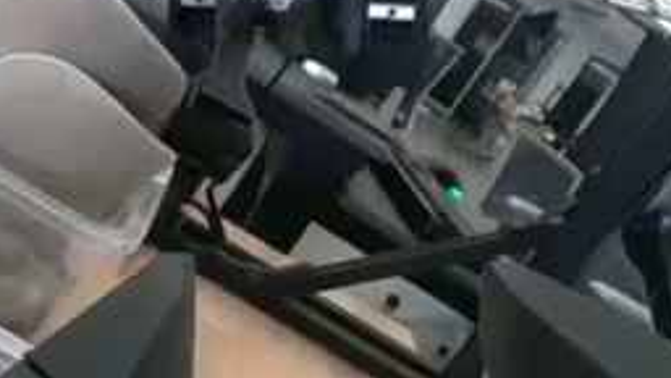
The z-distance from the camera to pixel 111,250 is 41.2 cm.
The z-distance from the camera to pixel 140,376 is 7.4 cm.
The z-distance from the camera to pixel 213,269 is 75.9 cm.
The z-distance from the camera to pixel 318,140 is 105.6 cm.
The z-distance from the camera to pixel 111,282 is 64.5 cm.
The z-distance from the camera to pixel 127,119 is 43.4 cm.
